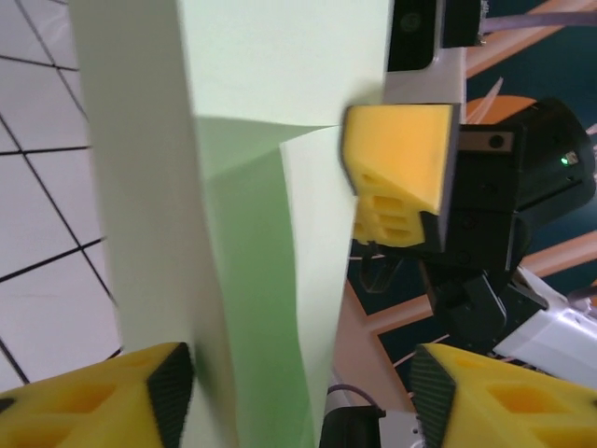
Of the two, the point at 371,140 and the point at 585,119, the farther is the point at 585,119.
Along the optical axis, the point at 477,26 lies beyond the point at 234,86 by 4 inches.
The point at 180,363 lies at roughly 3 inches from the camera.
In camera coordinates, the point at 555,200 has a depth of 9 inches.
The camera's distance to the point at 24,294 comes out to 11 inches.
